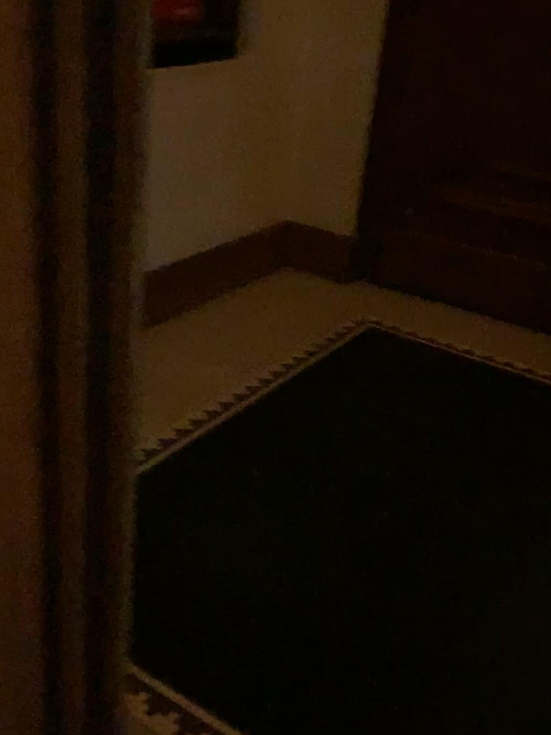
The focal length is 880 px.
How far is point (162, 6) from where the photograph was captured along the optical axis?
309cm

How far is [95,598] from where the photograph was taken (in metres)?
0.66

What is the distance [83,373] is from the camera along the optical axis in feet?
1.87

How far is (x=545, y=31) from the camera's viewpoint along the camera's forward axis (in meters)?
3.36

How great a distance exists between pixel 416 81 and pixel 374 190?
503 mm

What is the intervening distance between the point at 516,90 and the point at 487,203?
0.47m

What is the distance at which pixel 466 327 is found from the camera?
3729 mm

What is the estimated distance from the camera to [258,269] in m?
4.01

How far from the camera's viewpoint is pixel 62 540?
62 cm

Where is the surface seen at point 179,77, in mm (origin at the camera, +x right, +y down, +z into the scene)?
(-355, -1069, 3187)

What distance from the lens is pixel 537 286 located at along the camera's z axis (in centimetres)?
369

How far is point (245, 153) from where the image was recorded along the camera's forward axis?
3.71 m

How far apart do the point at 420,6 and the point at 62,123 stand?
135 inches

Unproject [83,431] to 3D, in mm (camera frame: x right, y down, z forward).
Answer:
(-129, 43, 588)

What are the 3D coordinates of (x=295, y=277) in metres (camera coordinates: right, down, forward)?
(0.09, -0.41, 4.04)
